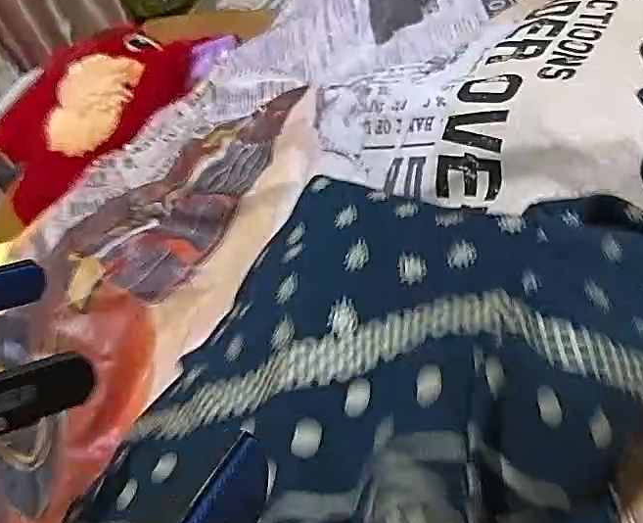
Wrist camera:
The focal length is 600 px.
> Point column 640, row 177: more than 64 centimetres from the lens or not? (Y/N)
N.
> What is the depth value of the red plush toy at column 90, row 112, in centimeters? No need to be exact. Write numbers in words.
Sixty-eight centimetres.
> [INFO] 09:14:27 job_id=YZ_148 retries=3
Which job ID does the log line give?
The job ID is YZ_148.
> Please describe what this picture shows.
A dark blue patterned cloth lies in front of printed sheets with bold lettering and a colorful picture, with a red soft-looking item behind them and parts of a gripper at the left and bottom edges.
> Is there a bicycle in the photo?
No, there isn't.
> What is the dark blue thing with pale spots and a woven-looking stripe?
A piece of patterned fabric
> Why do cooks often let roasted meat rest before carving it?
Resting helps the meat hold on to more of its juices when it is cut.
